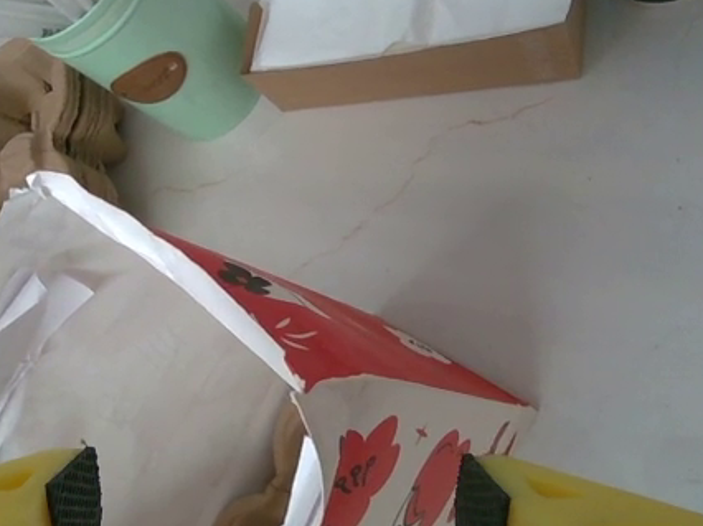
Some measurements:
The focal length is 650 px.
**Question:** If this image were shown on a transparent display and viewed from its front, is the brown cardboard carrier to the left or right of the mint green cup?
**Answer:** right

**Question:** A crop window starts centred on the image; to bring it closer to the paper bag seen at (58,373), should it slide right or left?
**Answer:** left

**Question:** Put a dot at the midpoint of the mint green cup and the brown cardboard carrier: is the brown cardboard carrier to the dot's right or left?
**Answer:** right

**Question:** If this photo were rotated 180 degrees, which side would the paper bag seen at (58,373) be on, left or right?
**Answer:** right

